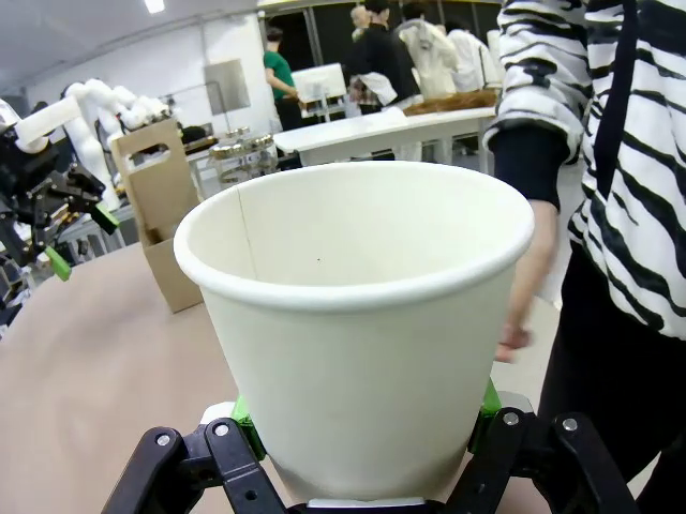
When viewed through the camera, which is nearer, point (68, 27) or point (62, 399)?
point (62, 399)

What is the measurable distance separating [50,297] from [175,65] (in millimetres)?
5825

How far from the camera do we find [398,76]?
8.517 feet

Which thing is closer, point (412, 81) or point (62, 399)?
point (62, 399)

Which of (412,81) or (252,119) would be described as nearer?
(412,81)

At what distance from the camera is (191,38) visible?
16.363 ft

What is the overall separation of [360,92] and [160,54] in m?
4.034

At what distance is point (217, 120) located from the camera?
5.604 m

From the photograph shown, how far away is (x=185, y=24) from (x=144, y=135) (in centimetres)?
610.7

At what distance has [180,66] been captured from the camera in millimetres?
5100

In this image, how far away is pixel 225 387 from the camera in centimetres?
32.1

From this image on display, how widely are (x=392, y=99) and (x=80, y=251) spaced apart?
2.343 meters

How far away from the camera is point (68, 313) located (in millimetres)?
512

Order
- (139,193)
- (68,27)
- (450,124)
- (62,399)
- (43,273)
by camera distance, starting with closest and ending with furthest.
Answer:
(62,399), (139,193), (450,124), (43,273), (68,27)

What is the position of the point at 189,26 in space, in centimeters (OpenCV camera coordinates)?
(-239.6, -371.8, 490.3)

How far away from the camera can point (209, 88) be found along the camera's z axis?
17.639 feet

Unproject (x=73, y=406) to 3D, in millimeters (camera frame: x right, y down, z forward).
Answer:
(-281, 146, 317)

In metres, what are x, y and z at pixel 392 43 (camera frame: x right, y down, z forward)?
(0.358, -1.620, 2.503)

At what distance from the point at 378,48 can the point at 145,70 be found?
14.258 ft

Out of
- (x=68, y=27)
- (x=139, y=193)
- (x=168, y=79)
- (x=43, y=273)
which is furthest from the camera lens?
(x=168, y=79)

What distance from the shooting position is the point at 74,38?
3.563 metres

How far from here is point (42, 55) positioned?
11.410 ft

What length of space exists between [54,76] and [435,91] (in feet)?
18.506
